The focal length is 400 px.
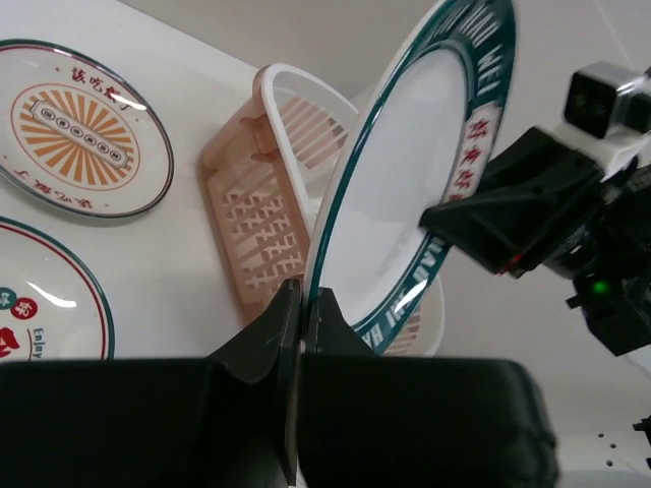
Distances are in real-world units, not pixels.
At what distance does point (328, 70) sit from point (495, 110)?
0.706 metres

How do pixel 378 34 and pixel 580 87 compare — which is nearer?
pixel 580 87

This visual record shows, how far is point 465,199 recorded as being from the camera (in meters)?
0.264

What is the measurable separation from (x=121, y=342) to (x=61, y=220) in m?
0.127

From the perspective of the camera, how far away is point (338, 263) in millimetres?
190

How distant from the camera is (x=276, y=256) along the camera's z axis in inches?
17.41

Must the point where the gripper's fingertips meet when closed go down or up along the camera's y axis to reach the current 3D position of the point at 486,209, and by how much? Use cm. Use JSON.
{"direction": "up", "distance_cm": 4.2}

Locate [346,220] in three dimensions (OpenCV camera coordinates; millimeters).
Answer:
(9, -13, 181)

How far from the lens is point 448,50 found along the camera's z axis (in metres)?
0.184

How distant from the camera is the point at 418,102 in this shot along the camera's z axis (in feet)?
0.623

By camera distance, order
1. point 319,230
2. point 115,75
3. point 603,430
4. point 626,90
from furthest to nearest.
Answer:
point 603,430, point 115,75, point 626,90, point 319,230

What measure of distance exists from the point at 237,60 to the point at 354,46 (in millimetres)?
248

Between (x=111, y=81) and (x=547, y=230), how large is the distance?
0.475 meters

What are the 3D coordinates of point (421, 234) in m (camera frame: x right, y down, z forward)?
(0.064, -0.009, 0.265)

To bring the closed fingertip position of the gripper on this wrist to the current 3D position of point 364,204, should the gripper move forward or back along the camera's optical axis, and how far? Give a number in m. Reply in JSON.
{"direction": "forward", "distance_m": 0.042}

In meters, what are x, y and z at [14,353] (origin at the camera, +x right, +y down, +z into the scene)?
(-0.238, 0.081, 0.302)

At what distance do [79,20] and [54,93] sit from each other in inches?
5.28

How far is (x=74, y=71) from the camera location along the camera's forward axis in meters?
0.428

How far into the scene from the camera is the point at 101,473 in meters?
0.028

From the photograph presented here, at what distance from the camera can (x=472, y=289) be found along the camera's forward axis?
85.8 cm

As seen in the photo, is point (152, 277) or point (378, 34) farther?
point (378, 34)

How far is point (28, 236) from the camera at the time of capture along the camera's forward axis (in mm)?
328

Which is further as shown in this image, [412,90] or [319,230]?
[412,90]

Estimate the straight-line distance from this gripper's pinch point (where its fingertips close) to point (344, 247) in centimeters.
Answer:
4.6

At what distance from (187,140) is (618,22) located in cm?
76.4

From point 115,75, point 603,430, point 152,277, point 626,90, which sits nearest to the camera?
point 626,90

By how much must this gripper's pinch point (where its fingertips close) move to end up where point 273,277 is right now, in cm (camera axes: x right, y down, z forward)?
(-5.3, 1.6, 30.1)
